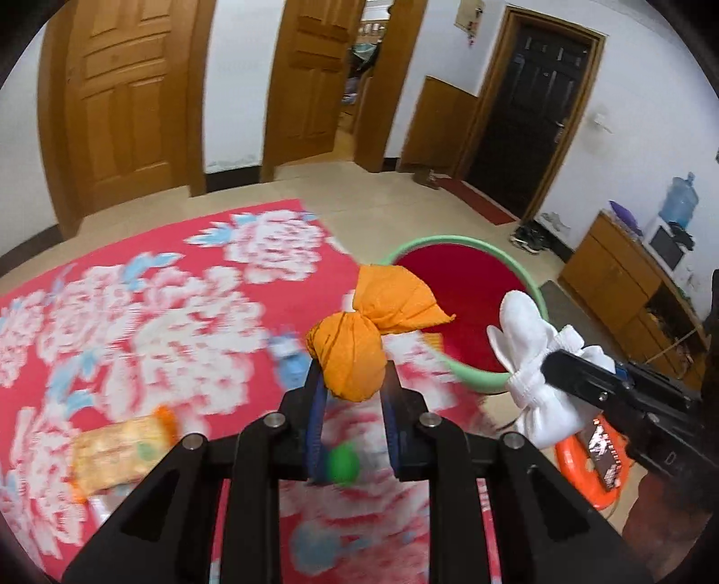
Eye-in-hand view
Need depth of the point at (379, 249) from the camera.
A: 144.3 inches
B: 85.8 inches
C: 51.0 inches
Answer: C
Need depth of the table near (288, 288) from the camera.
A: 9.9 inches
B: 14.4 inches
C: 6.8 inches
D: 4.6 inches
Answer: A
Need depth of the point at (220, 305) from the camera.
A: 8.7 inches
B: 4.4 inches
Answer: A
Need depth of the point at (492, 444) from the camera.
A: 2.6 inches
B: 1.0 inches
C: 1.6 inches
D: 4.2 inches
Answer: A
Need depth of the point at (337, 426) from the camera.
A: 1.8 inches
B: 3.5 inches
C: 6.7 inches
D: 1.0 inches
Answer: C
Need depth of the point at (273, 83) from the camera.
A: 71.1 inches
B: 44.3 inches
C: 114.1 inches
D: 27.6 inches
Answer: B
